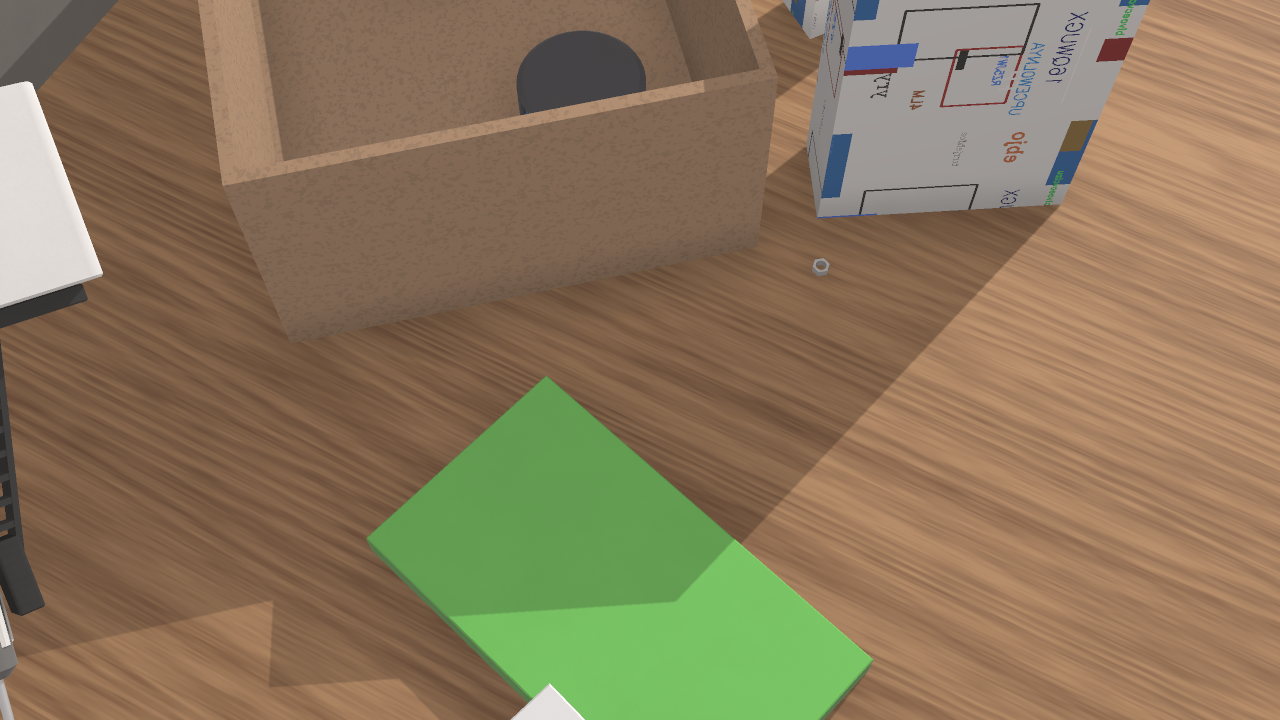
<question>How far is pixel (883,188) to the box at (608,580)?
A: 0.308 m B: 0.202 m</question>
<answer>A: 0.308 m</answer>
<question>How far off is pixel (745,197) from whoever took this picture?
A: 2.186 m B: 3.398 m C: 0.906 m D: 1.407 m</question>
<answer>C: 0.906 m</answer>
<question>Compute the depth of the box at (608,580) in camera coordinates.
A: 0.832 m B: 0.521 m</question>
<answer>A: 0.832 m</answer>
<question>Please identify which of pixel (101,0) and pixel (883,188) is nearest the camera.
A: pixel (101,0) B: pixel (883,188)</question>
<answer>B: pixel (883,188)</answer>
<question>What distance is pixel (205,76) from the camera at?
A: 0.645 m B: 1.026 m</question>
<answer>B: 1.026 m</answer>
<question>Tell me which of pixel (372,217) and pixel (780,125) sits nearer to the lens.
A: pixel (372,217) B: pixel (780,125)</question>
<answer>A: pixel (372,217)</answer>
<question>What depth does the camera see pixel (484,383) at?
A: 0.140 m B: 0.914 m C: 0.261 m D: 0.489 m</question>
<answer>B: 0.914 m</answer>
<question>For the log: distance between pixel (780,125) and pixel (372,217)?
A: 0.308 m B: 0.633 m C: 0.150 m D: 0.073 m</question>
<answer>A: 0.308 m</answer>
